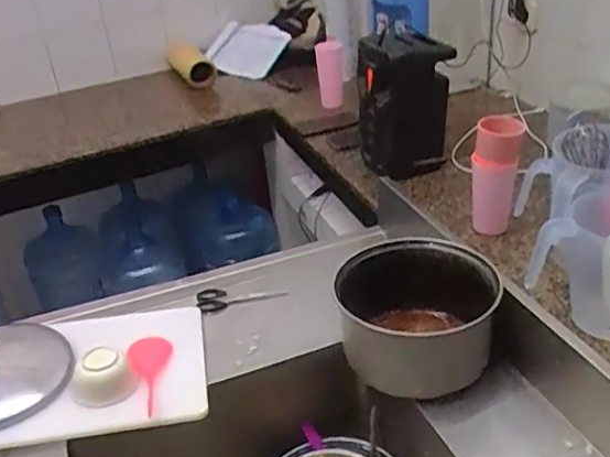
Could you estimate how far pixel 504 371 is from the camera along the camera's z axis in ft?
2.943

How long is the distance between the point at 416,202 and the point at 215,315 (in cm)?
51.0

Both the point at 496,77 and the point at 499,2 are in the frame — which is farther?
the point at 496,77

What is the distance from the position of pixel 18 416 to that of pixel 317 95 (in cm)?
132.0

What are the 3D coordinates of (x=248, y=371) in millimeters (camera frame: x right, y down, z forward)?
(-87, 219, 968)

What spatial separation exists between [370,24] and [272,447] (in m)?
1.350

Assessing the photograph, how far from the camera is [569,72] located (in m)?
1.598

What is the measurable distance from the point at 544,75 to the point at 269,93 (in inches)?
33.67

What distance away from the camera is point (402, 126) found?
1360 millimetres

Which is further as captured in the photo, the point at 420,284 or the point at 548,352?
the point at 420,284

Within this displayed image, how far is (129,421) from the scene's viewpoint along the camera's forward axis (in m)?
0.861

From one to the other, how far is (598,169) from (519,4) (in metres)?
0.897

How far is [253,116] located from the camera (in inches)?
77.93

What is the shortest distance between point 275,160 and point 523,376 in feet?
4.281

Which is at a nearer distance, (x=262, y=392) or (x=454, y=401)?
(x=454, y=401)

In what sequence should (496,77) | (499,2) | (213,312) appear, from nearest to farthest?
(213,312)
(499,2)
(496,77)

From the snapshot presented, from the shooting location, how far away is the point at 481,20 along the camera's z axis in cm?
169.4

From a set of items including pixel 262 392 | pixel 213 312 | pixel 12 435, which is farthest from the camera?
pixel 213 312

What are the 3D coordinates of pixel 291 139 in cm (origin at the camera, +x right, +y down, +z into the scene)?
(-4.3, -27.7, 196.4)

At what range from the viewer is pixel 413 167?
1.434 m

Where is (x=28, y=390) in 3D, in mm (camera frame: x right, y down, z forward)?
(-413, 241, 943)

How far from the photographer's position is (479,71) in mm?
1799

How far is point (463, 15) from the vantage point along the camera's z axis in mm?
1694
